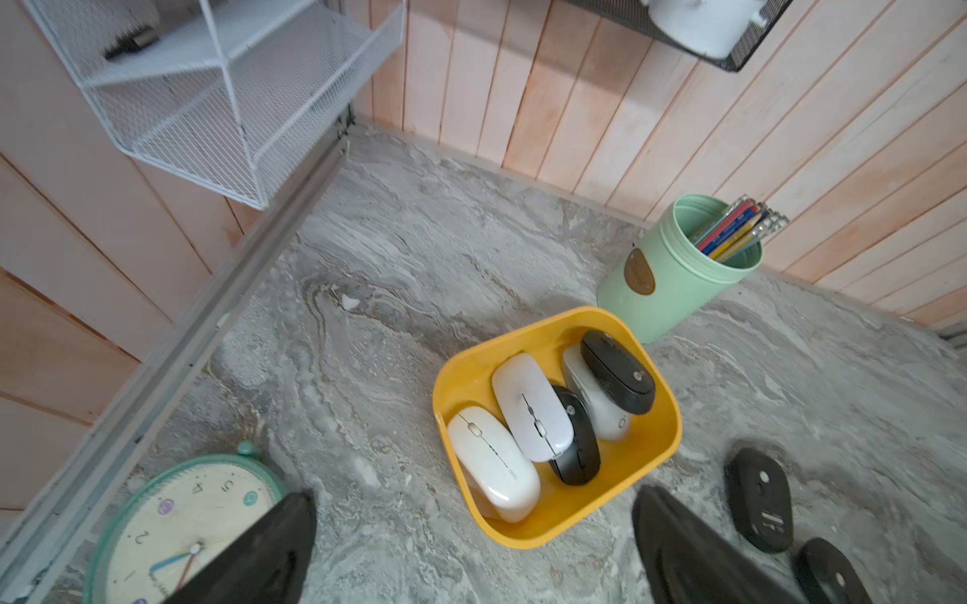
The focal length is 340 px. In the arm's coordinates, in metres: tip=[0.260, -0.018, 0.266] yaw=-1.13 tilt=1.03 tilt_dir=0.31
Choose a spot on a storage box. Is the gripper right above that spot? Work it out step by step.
Storage box: at (632, 456)
Spot straight below the gripper: (417, 519)
Error right in the picture ≈ 0.208 m
Error up in the picture ≈ 0.050 m
Picture right, in the arm's axes = (cos(yaw), sin(yaw)) = (cos(-1.13), sin(-1.13)) = (0.427, -0.904)
Picture up, in the arm's axes = (-sin(yaw), cos(yaw)) = (0.904, 0.427)
Move = error right × picture right + error up × picture up = 0.208 × (0.427, -0.904) + 0.050 × (0.904, 0.427) = (0.134, -0.167) m
Target = tip + move = (0.260, -0.018) + (0.134, -0.167) = (0.394, -0.185) m
Distance to move = √(0.134² + (-0.167)²) = 0.214 m
Lined up (within 0.02 m)? 0.214 ≥ 0.02, so no
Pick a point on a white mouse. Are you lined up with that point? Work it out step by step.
White mouse: at (498, 470)
Spot straight below the gripper: (417, 519)
Error right in the picture ≈ 0.070 m
Error up in the picture ≈ 0.036 m
Picture right, in the arm's axes = (cos(yaw), sin(yaw)) = (cos(-1.13), sin(-1.13)) = (0.427, -0.904)
Picture up, in the arm's axes = (-sin(yaw), cos(yaw)) = (0.904, 0.427)
Move = error right × picture right + error up × picture up = 0.070 × (0.427, -0.904) + 0.036 × (0.904, 0.427) = (0.062, -0.048) m
Target = tip + move = (0.260, -0.018) + (0.062, -0.048) = (0.322, -0.066) m
Distance to move = √(0.062² + (-0.048)²) = 0.078 m
Lined up (within 0.02 m)? 0.078 ≥ 0.02, so no
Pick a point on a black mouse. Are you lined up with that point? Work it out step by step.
Black mouse: at (626, 380)
Spot straight below the gripper: (417, 519)
Error right in the picture ≈ 0.191 m
Error up in the picture ≈ 0.109 m
Picture right, in the arm's axes = (cos(yaw), sin(yaw)) = (cos(-1.13), sin(-1.13)) = (0.427, -0.904)
Picture up, in the arm's axes = (-sin(yaw), cos(yaw)) = (0.904, 0.427)
Move = error right × picture right + error up × picture up = 0.191 × (0.427, -0.904) + 0.109 × (0.904, 0.427) = (0.180, -0.126) m
Target = tip + move = (0.260, -0.018) + (0.180, -0.126) = (0.440, -0.144) m
Distance to move = √(0.180² + (-0.126)²) = 0.220 m
Lined up (within 0.02 m)? 0.220 ≥ 0.02, so no
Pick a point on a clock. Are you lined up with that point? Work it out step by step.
Clock: at (203, 502)
Spot straight below the gripper: (417, 519)
Error right in the picture ≈ -0.167 m
Error up in the picture ≈ 0.009 m
Picture right, in the arm's axes = (cos(yaw), sin(yaw)) = (cos(-1.13), sin(-1.13)) = (0.427, -0.904)
Picture up, in the arm's axes = (-sin(yaw), cos(yaw)) = (0.904, 0.427)
Move = error right × picture right + error up × picture up = -0.167 × (0.427, -0.904) + 0.009 × (0.904, 0.427) = (-0.063, 0.155) m
Target = tip + move = (0.260, -0.018) + (-0.063, 0.155) = (0.197, 0.137) m
Distance to move = √((-0.063)² + 0.155²) = 0.167 m
Lined up (within 0.02 m)? 0.167 ≥ 0.02, so no
